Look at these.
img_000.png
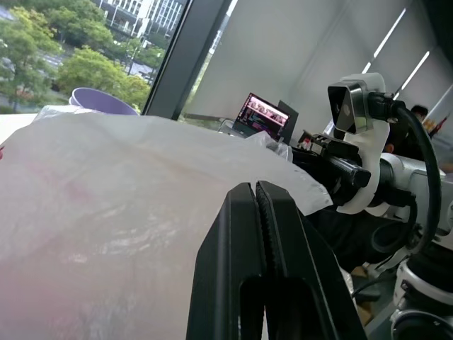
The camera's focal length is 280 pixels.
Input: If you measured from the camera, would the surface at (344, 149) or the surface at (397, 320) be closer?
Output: surface at (344, 149)
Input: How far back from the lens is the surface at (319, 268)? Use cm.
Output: 6.1
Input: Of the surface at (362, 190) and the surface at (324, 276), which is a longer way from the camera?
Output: surface at (362, 190)
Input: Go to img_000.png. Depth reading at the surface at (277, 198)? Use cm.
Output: 7.8
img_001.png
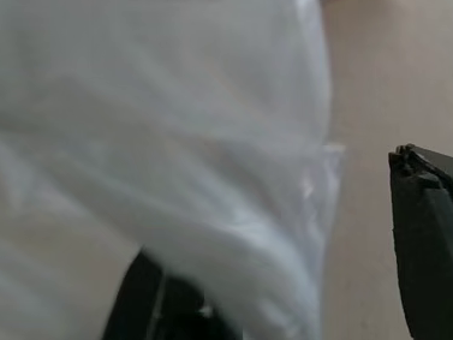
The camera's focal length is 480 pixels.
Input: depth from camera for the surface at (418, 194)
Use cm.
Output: 7.5
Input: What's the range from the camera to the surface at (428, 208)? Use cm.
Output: 7.0
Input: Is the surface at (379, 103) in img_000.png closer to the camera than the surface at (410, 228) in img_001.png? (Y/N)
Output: N
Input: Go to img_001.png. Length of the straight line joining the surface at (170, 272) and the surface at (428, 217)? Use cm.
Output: 3.9
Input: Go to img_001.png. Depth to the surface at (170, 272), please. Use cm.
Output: 7.0
